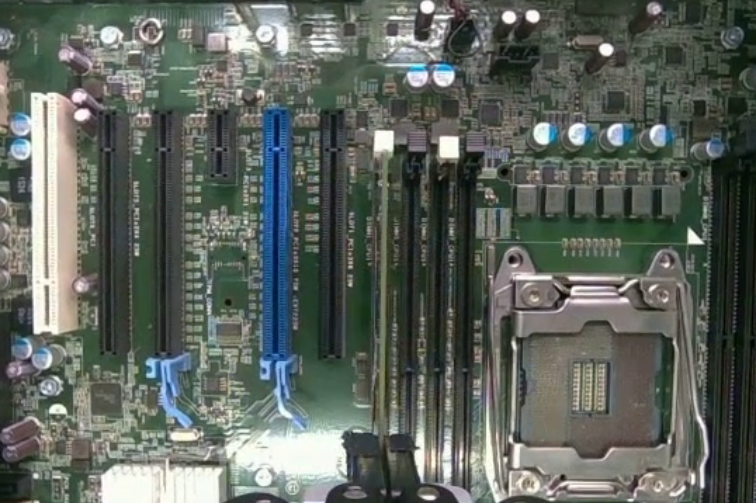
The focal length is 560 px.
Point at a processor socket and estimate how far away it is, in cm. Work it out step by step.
Pixel: (593, 413)
Opposite edges: (595, 498), (597, 275)
Apparent size = sqrt((597 - 595)^2 + (498 - 275)^2) = 223 px
Real size: about 8.3 cm
Distance = focal length * real size / apparent size = 560 * 8.3 / 223 = 20.8 cm
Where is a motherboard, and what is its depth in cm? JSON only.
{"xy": [381, 217], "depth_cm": 20.4}
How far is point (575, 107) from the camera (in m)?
0.203
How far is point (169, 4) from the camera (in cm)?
20.6
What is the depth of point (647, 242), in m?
0.204
